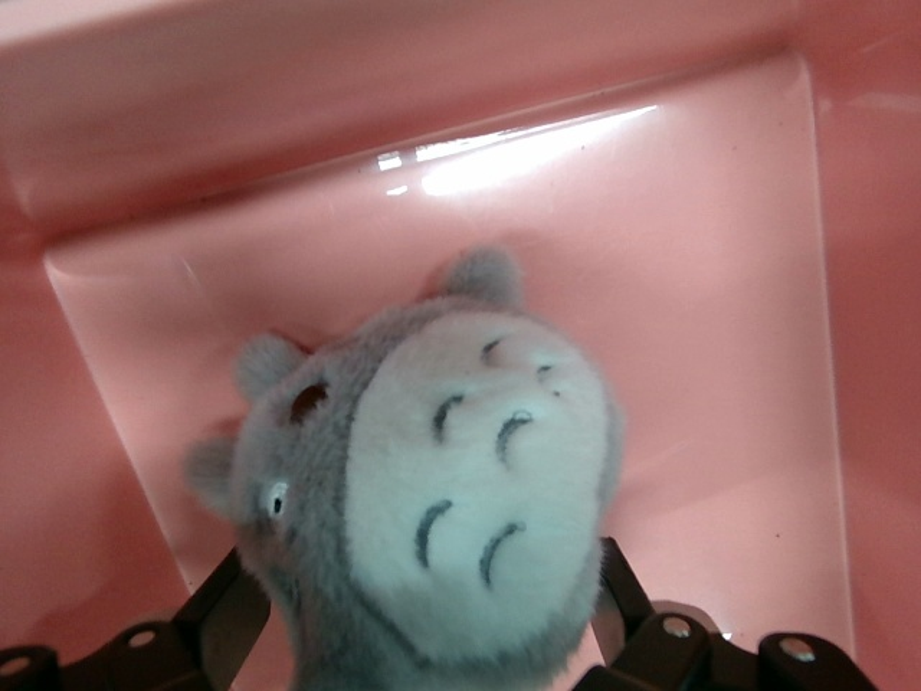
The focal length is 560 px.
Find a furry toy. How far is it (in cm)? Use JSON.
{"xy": [413, 482], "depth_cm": 9.7}
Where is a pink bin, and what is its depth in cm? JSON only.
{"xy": [232, 169], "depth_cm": 14.1}
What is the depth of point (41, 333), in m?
0.15
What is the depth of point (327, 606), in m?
0.10
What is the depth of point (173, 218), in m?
0.15
